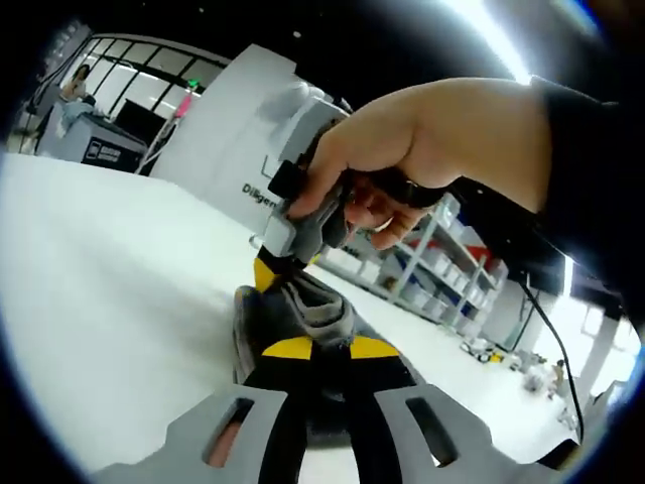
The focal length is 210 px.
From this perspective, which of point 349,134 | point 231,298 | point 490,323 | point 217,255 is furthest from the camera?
point 490,323

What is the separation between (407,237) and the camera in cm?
304.6

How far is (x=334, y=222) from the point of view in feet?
0.617

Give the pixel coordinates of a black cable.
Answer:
(560, 350)

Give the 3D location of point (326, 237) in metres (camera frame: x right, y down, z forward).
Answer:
(0.000, -0.004, 0.193)

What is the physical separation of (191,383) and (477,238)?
16.512 ft

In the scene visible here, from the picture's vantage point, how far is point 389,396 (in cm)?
5.8

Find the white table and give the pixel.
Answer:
[101, 282]

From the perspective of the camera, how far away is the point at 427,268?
256.7cm

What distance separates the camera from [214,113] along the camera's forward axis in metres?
1.892

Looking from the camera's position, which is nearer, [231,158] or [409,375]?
[409,375]

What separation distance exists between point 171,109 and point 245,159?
180.3cm

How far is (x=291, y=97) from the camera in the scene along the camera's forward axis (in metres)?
0.139

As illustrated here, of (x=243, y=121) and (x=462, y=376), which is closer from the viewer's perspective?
(x=462, y=376)

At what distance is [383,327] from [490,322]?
5558 millimetres

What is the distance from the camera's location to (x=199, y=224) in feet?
1.419

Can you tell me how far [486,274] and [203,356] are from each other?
14.002 ft

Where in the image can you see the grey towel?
[302, 311]

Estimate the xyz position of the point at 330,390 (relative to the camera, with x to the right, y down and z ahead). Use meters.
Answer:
(0.002, 0.079, 0.093)

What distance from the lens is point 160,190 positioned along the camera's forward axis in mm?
468
